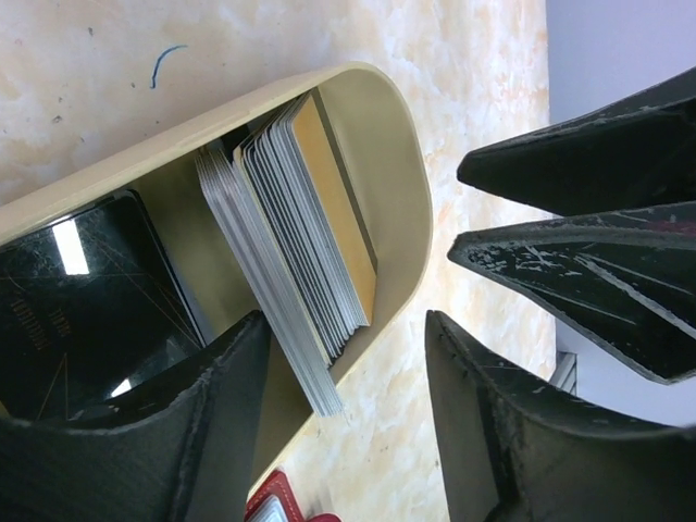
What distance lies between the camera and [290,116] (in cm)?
14.3

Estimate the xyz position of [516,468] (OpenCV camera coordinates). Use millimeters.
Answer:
(25, 31, 69)

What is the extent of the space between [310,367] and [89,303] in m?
0.07

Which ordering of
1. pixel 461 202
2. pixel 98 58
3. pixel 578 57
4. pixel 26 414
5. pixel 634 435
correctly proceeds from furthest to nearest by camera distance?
pixel 578 57
pixel 461 202
pixel 98 58
pixel 26 414
pixel 634 435

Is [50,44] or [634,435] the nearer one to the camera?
[634,435]

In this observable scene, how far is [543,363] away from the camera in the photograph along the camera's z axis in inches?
20.53

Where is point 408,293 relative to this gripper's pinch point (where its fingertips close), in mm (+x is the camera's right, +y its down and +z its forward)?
(27, -5, 56)

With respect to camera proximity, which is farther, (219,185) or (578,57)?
(578,57)

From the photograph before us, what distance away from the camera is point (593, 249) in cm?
13.0

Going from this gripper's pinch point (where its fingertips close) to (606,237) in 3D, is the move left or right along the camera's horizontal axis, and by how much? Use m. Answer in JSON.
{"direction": "right", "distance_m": 0.069}

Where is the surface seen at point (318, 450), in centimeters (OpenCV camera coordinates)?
(-1.5, 9.5, 23.4)

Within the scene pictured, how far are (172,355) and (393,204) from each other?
0.11m

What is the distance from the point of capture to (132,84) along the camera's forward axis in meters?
0.15

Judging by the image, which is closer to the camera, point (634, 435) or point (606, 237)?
point (634, 435)

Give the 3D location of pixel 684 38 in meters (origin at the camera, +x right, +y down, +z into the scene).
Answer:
(0.322, -0.213, 0.447)

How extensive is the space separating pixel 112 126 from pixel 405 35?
0.18 meters

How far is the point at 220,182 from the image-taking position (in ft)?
0.41

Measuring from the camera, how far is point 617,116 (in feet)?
0.47

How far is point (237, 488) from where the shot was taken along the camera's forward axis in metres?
0.11

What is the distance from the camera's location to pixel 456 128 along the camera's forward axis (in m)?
0.32

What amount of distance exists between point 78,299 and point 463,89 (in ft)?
0.92

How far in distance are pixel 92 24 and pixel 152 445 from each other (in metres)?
0.13

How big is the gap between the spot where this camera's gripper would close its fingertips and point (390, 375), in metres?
0.14

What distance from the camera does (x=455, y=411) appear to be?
10.8cm

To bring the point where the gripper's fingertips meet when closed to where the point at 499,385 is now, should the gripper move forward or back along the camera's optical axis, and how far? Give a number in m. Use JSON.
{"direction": "back", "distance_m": 0.062}

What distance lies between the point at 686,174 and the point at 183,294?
166mm

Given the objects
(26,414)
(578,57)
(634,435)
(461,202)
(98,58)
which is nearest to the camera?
(634,435)
